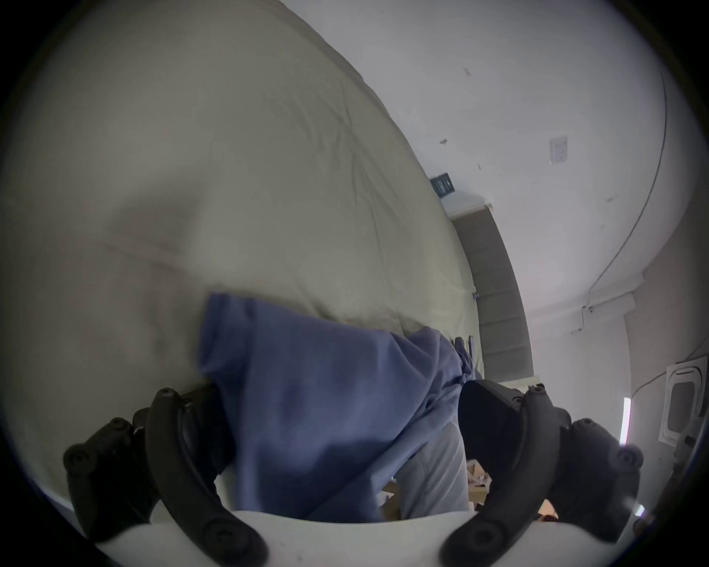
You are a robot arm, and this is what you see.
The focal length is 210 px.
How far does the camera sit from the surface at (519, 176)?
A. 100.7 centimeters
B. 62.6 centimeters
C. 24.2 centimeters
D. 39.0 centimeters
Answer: A. 100.7 centimeters
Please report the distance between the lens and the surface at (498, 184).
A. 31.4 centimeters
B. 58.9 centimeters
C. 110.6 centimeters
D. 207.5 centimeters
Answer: C. 110.6 centimeters
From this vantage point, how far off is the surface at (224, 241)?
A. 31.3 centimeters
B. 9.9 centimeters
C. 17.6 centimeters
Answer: B. 9.9 centimeters
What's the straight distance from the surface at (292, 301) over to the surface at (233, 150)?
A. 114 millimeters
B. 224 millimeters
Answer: A. 114 millimeters
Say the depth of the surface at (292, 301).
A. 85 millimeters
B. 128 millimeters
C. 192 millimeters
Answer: B. 128 millimeters
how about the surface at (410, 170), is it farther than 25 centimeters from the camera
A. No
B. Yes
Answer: B. Yes
